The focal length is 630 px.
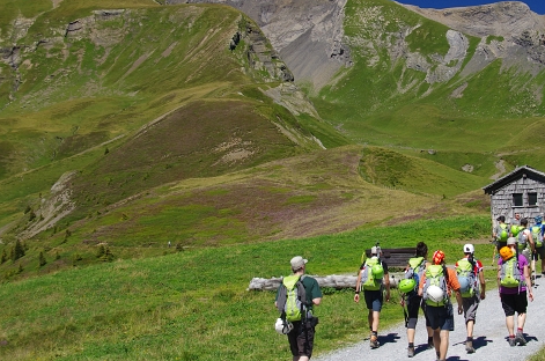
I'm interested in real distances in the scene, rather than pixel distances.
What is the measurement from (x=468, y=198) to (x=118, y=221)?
1518 inches

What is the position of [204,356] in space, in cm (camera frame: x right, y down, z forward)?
(-181, 475, 1724)

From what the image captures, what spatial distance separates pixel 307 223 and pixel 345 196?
12.8m

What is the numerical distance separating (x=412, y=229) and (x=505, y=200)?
7.71 m

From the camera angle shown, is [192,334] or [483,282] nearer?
[483,282]

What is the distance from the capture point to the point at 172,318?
24.0 m

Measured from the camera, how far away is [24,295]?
116 ft

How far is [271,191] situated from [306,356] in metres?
65.2

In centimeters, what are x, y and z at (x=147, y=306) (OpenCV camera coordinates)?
(-531, 540, 2780)

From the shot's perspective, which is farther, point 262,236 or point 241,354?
point 262,236

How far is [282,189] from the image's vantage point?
260ft

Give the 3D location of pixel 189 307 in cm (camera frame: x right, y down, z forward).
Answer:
(-329, 509, 2573)

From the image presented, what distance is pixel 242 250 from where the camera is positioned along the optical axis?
1788 inches

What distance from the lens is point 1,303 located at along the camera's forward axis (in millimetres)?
34212

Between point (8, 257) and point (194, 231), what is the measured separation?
18.0 metres

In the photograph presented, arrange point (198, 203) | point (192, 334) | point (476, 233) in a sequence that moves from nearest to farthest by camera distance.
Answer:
point (192, 334), point (476, 233), point (198, 203)

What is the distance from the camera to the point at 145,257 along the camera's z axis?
165 feet

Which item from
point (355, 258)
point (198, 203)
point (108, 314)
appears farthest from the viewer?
point (198, 203)

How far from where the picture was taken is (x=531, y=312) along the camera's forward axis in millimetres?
18696

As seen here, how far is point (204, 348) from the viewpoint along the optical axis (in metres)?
18.0

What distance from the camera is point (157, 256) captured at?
49.3 metres

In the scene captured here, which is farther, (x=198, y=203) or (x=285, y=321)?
(x=198, y=203)

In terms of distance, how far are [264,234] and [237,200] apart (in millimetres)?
14243
